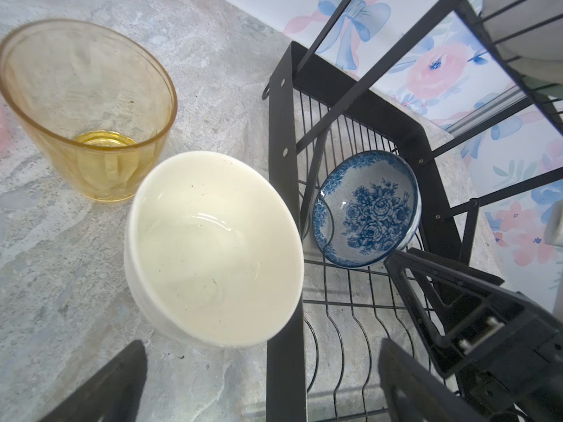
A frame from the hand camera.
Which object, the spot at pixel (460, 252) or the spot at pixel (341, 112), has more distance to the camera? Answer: the spot at pixel (460, 252)
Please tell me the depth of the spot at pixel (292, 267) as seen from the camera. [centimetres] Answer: 16.5 cm
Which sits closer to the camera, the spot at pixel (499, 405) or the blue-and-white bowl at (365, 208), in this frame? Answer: the spot at pixel (499, 405)
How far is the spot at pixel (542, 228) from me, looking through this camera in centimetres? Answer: 60.1 cm
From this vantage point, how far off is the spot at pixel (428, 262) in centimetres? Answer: 18.2 cm
